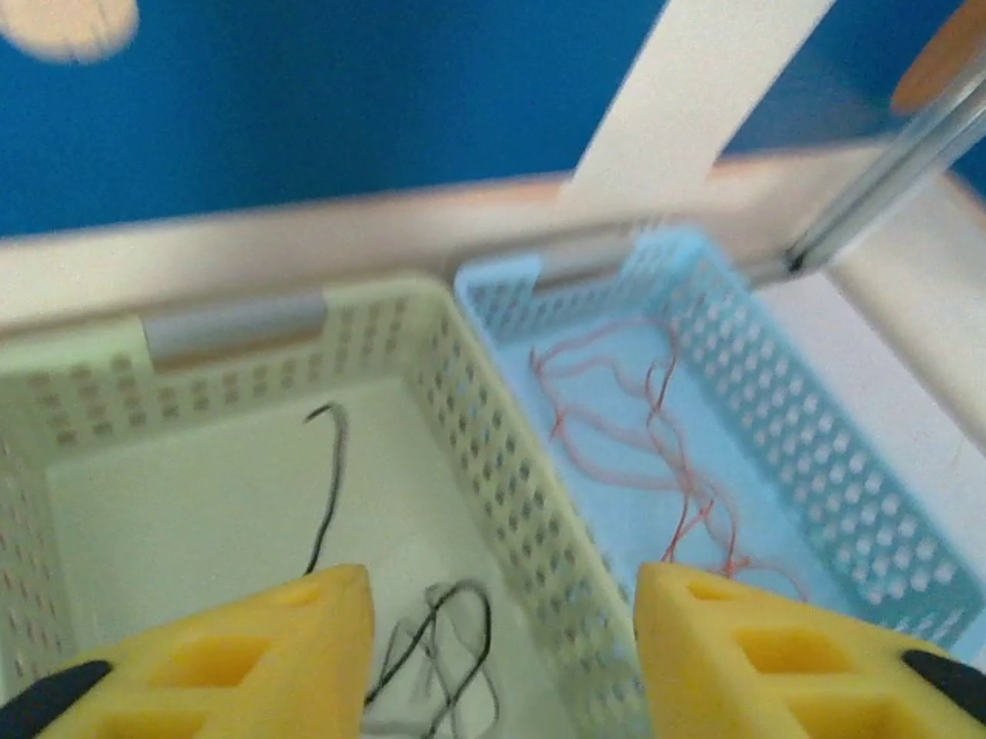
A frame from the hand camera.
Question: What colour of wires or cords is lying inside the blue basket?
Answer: Red ones.

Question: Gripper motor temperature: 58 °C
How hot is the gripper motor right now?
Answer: 58 °C

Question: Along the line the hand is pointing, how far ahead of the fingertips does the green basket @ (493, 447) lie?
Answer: Roughly 195 mm.

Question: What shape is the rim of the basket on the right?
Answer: It is roughly rectangular with rounded corners.

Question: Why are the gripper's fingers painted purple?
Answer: They aren't purple; they're yellow.

